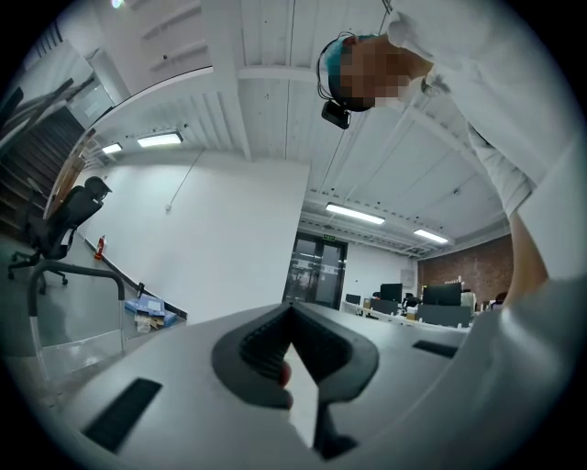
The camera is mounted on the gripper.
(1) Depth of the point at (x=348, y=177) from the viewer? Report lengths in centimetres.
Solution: 213.5 centimetres
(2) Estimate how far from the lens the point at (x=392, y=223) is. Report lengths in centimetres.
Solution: 271.3 centimetres
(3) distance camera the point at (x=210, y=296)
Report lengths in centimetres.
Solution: 137.1 centimetres
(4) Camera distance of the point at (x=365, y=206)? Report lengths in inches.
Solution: 107.7 inches
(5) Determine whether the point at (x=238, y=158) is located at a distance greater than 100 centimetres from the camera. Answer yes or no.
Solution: yes
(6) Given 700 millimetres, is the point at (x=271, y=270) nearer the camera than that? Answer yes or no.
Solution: no
